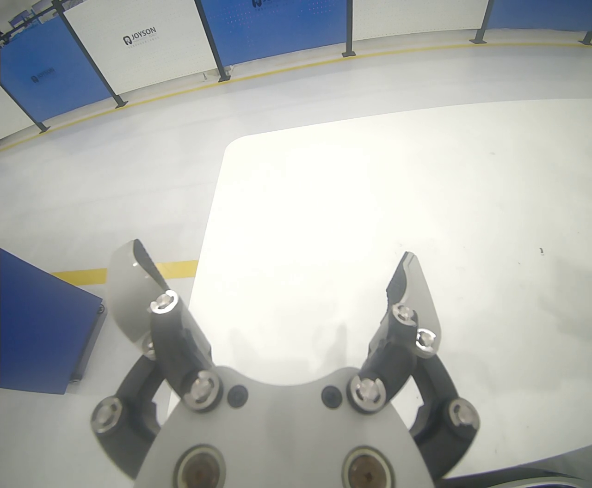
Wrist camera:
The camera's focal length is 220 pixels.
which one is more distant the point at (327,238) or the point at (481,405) point at (327,238)
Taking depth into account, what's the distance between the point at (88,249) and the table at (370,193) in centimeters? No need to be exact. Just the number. 186
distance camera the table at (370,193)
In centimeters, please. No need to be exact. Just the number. 37
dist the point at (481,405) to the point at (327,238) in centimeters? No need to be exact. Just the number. 25
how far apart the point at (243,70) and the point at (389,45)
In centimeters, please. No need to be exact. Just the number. 172
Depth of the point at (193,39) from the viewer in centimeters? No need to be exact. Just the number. 234
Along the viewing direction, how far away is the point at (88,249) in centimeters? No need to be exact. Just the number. 146
